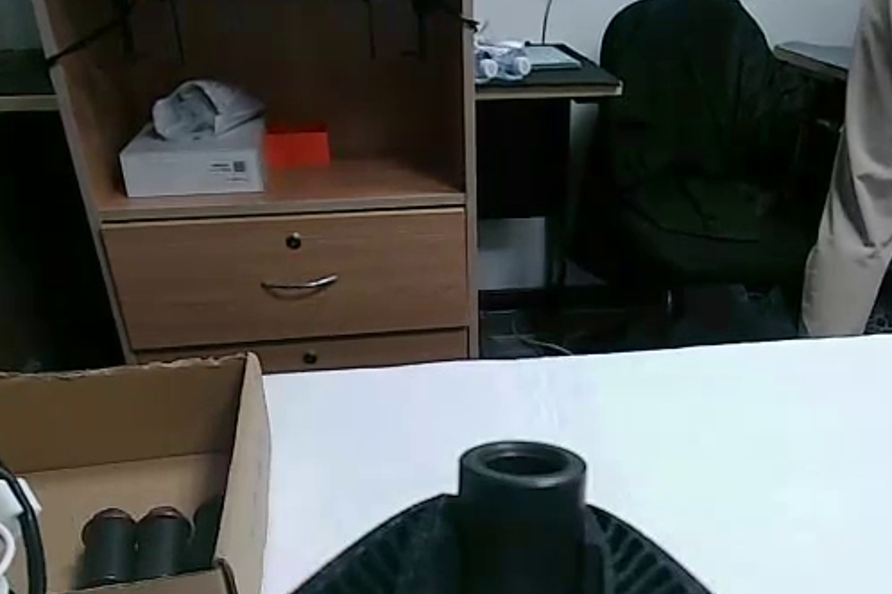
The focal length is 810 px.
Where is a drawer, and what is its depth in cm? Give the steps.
Position in the image: (289, 272)
Edge pixels: (115, 287), (464, 272)
Size in pixels = sqrt((464 - 115)^2 + (287 - 272)^2) = 349 px
Physical size ≈ 39.9 cm
Distance = focal length * physical size / size in pixels = 810 * 39.9 / 349 = 92.6 cm
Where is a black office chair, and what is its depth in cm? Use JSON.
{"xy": [710, 136], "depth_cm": 138.9}
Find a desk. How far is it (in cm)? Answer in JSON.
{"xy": [548, 86], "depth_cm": 119.1}
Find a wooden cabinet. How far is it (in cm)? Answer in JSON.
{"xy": [264, 83], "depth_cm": 108.5}
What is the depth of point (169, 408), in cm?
35.2
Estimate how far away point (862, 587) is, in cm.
29.6
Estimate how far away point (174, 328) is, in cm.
96.6
